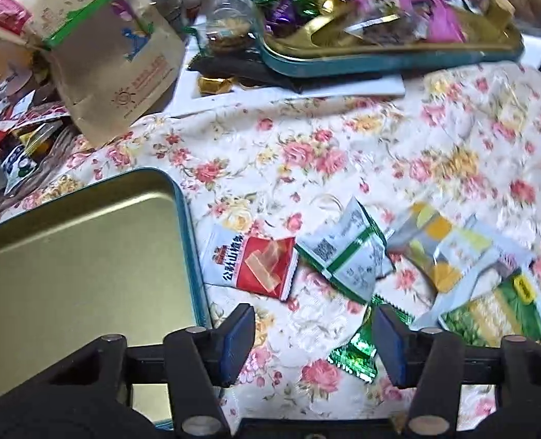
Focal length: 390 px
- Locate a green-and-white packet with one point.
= (346,258)
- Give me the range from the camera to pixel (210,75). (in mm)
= 374
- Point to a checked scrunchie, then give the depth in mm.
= no checked scrunchie in view
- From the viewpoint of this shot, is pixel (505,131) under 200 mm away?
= no
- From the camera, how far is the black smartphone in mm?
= can't see any black smartphone
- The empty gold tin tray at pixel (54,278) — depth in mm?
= 298
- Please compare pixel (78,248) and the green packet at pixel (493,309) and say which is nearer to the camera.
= green packet at pixel (493,309)
